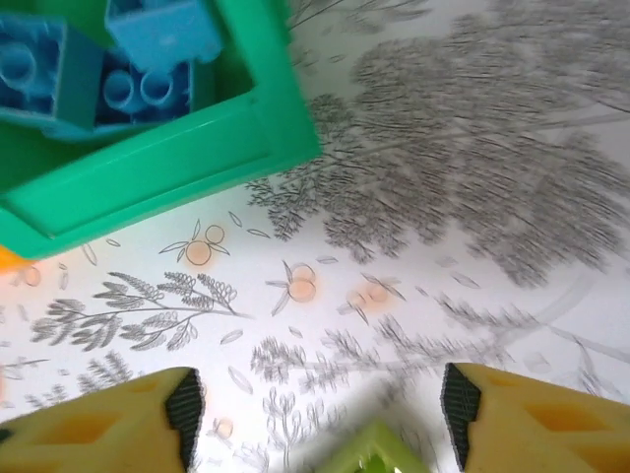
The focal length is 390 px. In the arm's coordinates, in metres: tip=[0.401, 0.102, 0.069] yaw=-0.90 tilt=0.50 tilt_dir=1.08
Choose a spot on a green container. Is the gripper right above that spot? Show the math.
Green container: pixel (66, 194)
Where the gripper would land: (353, 328)
Gap right in the image ~ -0.091 m
Gap up in the image ~ 0.052 m
Image right, in the arm's axes = (cos(yaw), sin(yaw)) = (cos(-0.90), sin(-0.90)) = (0.622, -0.783)
Image up, in the arm's axes = (-sin(yaw), cos(yaw)) = (0.783, 0.622)
Move = gap right * image right + gap up * image up = -0.091 * (0.622, -0.783) + 0.052 * (0.783, 0.622) = (-0.016, 0.104) m
Target = tip + move = (0.401, 0.102) + (-0.016, 0.104) = (0.385, 0.206) m
Distance to move = sqrt((-0.016)**2 + 0.104**2) = 0.105 m
Lined up (within 0.02 m)? 0.105 >= 0.02, so no
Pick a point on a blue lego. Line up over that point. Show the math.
Blue lego: pixel (160, 33)
Where the gripper would land: (353, 328)
Gap right in the image ~ -0.055 m
Gap up in the image ~ 0.103 m
Image right, in the arm's axes = (cos(yaw), sin(yaw)) = (cos(-0.90), sin(-0.90)) = (0.622, -0.783)
Image up, in the arm's axes = (-sin(yaw), cos(yaw)) = (0.783, 0.622)
Move = gap right * image right + gap up * image up = -0.055 * (0.622, -0.783) + 0.103 * (0.783, 0.622) = (0.046, 0.107) m
Target = tip + move = (0.401, 0.102) + (0.046, 0.107) = (0.447, 0.209) m
Distance to move = sqrt(0.046**2 + 0.107**2) = 0.116 m
Lined up already (within 0.02 m)? 0.116 >= 0.02, so no
